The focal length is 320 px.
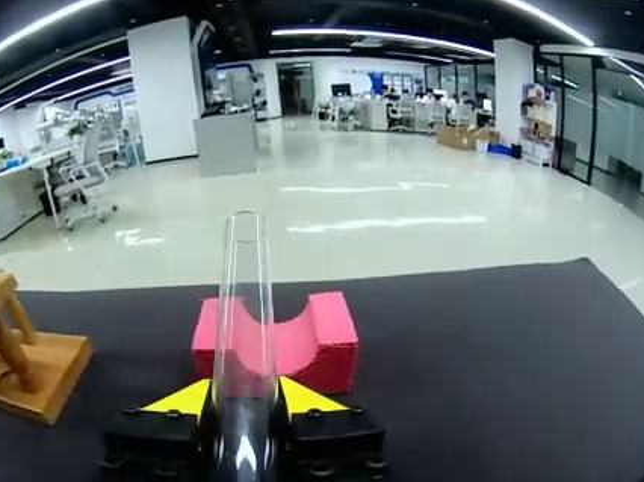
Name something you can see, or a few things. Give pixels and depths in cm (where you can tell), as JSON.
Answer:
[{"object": "glass test tube", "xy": [245, 284]}, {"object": "pink foam block", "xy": [318, 342], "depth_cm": 14.4}]

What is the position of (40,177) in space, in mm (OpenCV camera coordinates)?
(-3355, -888, 2722)

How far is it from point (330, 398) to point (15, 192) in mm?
4137

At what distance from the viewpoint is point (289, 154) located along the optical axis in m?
4.27

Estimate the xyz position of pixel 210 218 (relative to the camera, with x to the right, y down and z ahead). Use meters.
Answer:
(-0.904, -0.195, 2.511)

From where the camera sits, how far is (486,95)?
5211mm

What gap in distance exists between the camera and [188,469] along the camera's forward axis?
57mm

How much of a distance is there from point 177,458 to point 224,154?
3799mm

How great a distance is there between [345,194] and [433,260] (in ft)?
4.36

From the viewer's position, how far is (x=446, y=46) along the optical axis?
5.16 m

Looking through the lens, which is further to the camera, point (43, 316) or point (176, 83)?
point (176, 83)

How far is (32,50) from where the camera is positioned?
2.63 meters

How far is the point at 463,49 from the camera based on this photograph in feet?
16.58

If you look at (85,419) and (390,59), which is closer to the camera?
(85,419)

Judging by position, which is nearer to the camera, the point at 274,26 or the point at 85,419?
the point at 85,419

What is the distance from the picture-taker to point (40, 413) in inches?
4.03

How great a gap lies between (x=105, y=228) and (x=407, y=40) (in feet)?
19.84

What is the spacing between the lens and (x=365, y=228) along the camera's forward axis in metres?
2.37
